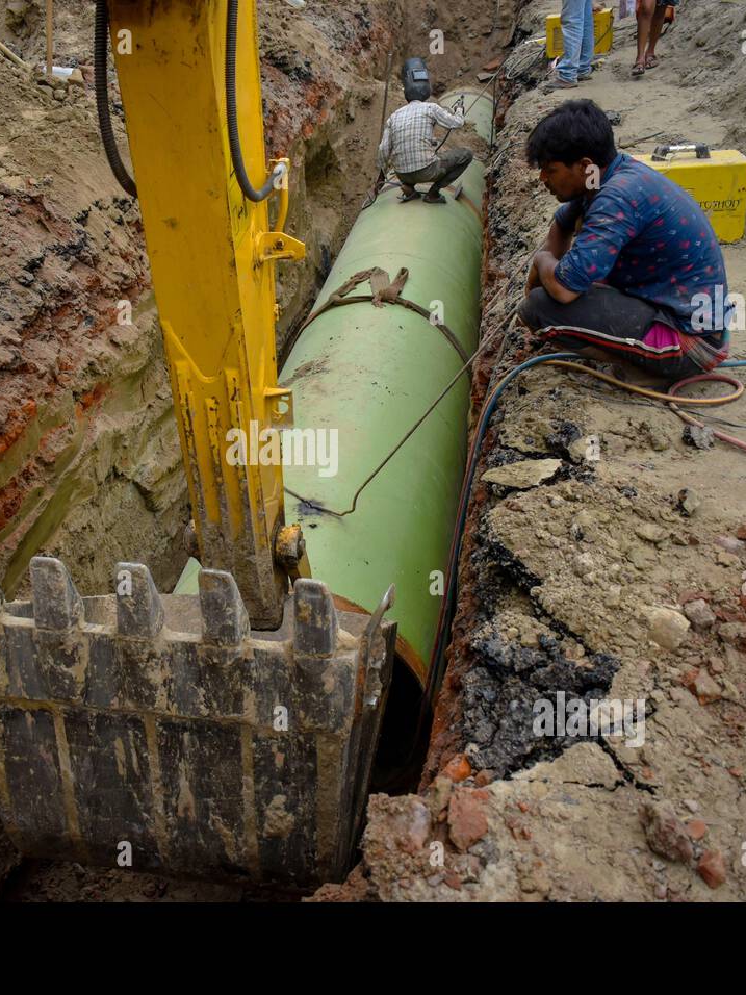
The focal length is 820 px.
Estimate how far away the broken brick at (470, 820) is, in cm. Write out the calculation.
Edge pixels: (460, 788), (465, 851)
Actual size ~ 17.8 cm
Size in the image = sqrt((465 - 460)**2 + (851 - 788)**2) = 63 px
Distance = focal length * actual size / size in the image = 820 * 17.8 / 63 = 231.7 cm
